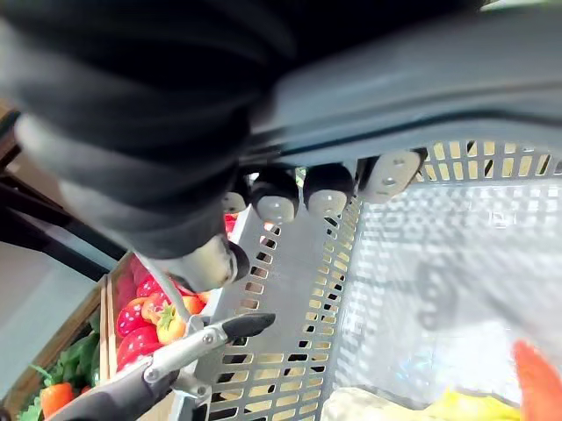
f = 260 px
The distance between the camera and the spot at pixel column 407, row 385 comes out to 25 cm.
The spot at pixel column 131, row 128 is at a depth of 5 cm.
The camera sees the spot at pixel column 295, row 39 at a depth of 5 cm.
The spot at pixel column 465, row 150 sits 25 cm from the camera.
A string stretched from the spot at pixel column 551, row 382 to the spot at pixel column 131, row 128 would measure 29 cm.
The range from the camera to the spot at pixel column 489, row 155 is 25 cm.
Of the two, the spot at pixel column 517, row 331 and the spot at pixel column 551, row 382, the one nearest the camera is the spot at pixel column 551, row 382.
